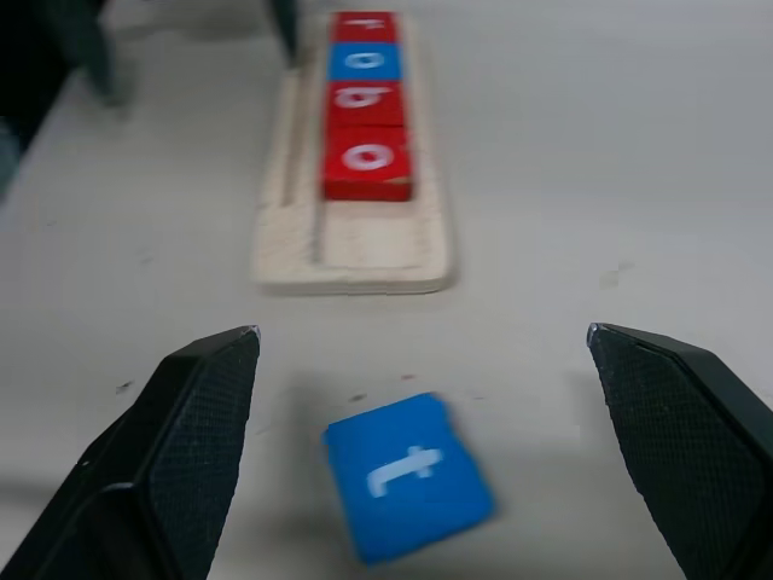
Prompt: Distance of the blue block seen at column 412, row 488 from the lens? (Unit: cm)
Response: Maybe 10.4 centimetres.

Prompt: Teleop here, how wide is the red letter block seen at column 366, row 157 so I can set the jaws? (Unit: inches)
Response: Around 1.2 inches across.

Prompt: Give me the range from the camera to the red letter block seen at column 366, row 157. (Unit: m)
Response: The camera is 0.164 metres from the red letter block seen at column 366, row 157.

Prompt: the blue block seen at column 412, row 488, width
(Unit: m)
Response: Roughly 0.030 metres.

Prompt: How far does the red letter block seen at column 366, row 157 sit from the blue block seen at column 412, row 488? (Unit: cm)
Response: They're about 10.8 centimetres apart.

